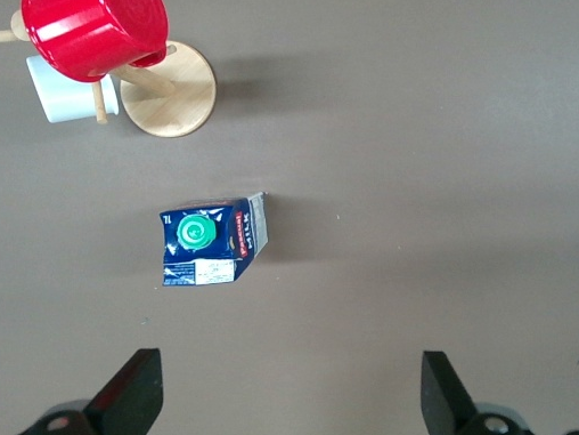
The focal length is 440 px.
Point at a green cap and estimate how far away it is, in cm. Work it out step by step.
Location: (197, 228)
Opposite edges: (177, 232), (215, 232)
Apparent span = 215 - 177 = 38 px
Actual span ≈ 3.6 cm
Depth = focal length · actual span / apparent span = 440 · 3.6 / 38 = 41.7 cm
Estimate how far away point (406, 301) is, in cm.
62.0
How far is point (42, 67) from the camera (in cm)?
42.2
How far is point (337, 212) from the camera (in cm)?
60.6
